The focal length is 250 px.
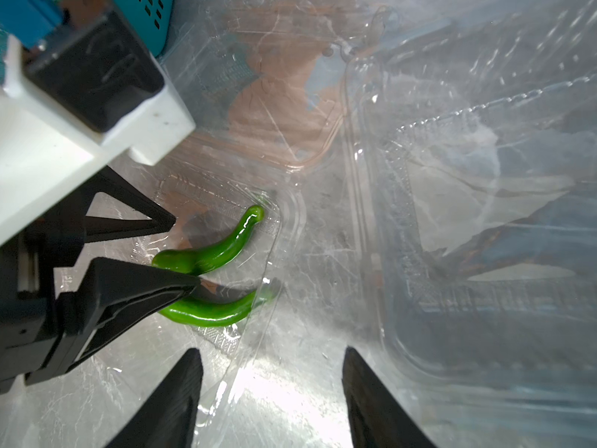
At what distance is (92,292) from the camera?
0.106 m

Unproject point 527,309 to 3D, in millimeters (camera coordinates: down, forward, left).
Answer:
(38, 137, -110)

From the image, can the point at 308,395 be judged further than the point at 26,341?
Yes

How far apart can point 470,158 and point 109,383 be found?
315 mm

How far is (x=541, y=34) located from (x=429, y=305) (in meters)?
0.151

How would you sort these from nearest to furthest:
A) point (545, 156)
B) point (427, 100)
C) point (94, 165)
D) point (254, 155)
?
point (94, 165) < point (545, 156) < point (427, 100) < point (254, 155)

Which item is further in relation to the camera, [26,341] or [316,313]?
[316,313]

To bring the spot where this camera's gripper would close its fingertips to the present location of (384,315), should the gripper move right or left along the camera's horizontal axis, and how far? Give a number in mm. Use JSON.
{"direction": "right", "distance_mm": 59}

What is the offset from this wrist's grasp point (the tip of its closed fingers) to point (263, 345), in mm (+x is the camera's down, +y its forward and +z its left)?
(28, 76, 14)

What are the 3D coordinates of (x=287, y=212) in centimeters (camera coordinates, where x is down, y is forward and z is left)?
(-0.8, 18.0, 0.9)

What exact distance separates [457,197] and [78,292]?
202 mm

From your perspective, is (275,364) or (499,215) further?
(275,364)

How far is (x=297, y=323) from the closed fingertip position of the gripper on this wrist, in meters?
0.073

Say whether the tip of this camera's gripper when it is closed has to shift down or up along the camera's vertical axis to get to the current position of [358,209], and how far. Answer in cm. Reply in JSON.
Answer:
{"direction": "up", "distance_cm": 5.8}

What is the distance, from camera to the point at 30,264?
9.1 centimetres

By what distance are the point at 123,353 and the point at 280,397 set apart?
0.484 ft

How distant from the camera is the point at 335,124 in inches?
7.05

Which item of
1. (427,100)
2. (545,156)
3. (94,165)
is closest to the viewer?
(94,165)

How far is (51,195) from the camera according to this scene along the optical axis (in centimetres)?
8.4

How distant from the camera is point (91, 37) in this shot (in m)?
0.066

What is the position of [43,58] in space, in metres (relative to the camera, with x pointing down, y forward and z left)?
(-0.045, 0.063, 0.074)

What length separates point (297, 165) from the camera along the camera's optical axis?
0.183 meters

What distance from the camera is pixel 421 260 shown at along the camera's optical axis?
0.152 meters

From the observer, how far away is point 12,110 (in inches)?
2.95

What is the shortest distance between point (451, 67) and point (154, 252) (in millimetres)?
253

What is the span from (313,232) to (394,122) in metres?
0.083

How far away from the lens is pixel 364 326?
0.511 feet
